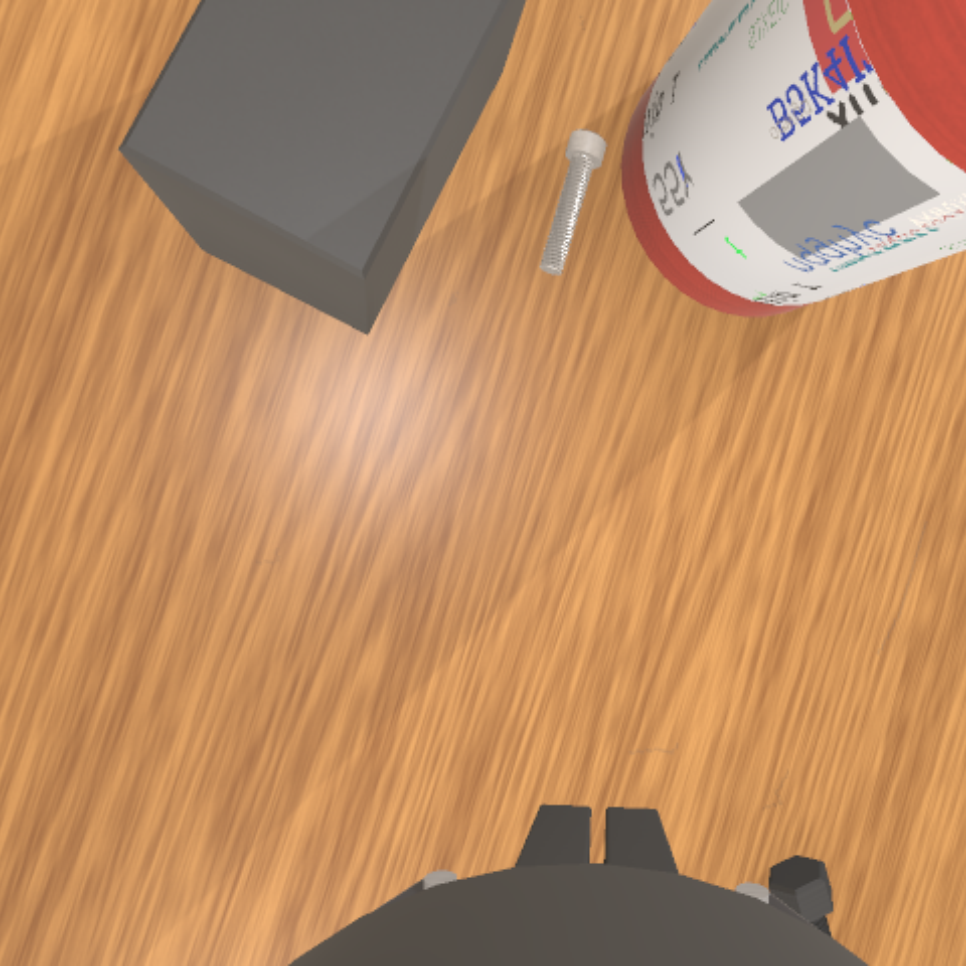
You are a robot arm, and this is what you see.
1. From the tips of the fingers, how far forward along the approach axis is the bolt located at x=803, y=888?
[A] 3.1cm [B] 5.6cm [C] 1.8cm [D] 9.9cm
A
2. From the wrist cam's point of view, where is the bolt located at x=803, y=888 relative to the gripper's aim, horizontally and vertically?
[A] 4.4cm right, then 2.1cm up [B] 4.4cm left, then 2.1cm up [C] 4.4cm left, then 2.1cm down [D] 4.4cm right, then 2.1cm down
D
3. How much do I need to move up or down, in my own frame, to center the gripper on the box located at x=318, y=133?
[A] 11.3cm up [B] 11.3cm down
A
